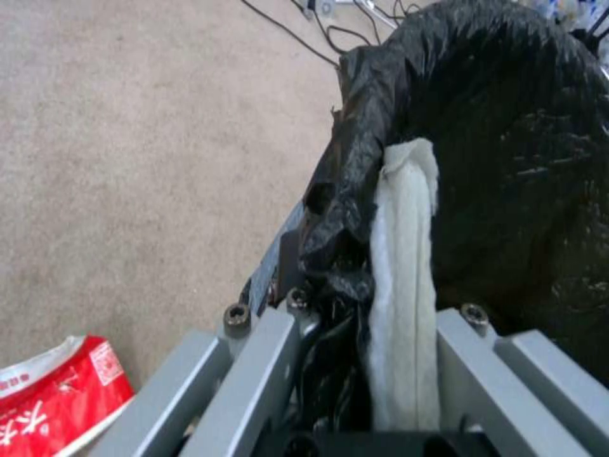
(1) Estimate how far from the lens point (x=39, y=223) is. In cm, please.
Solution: 46.8
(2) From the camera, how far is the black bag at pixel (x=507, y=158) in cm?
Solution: 17.9
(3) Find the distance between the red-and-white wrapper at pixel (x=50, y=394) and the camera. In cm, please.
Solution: 34.0
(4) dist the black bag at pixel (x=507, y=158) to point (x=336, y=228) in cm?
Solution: 14.2
